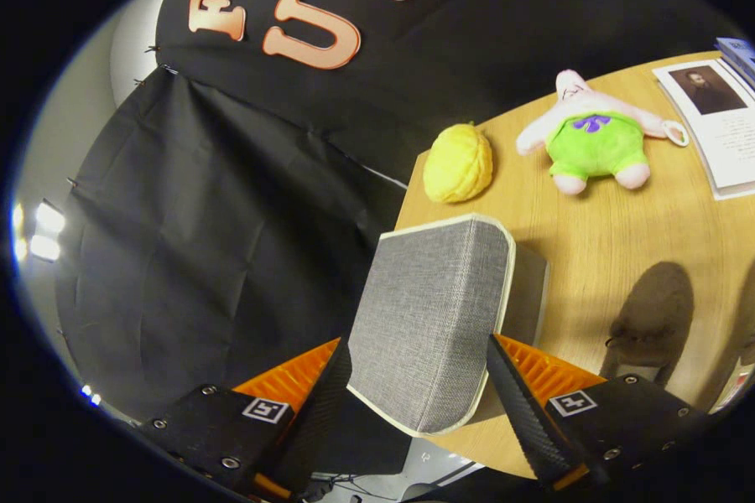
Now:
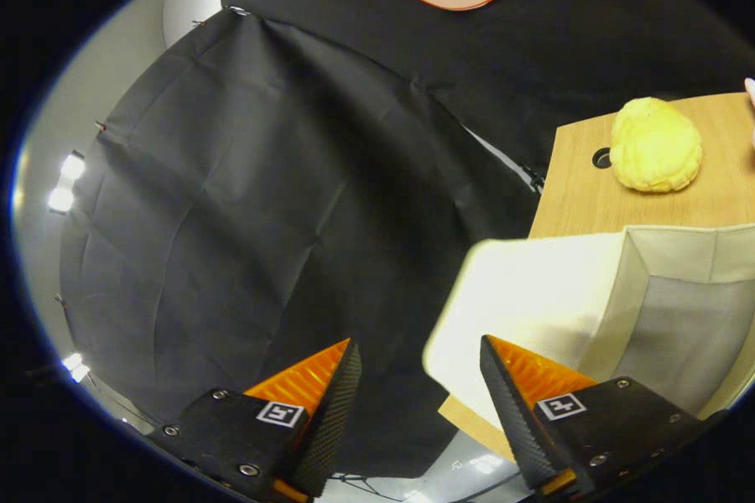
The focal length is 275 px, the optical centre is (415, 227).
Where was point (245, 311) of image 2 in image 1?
[206, 326]
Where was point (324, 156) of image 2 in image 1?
[246, 200]
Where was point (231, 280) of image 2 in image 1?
[192, 302]
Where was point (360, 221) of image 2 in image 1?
[279, 248]
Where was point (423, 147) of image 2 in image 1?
[320, 185]
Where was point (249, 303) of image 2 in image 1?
[208, 319]
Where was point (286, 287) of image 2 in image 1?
[233, 303]
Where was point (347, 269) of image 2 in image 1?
[275, 286]
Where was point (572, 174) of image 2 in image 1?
[422, 195]
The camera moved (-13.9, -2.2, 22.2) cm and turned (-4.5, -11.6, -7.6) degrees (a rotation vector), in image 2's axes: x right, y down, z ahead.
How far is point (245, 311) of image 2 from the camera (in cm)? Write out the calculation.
Same point in image 1: (206, 326)
Lens distortion: too large to triangulate
Estimated depth ≈ 59.5 cm
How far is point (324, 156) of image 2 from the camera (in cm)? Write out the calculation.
Same point in image 1: (246, 200)
Lens distortion: too large to triangulate
Estimated depth ≈ 67.0 cm
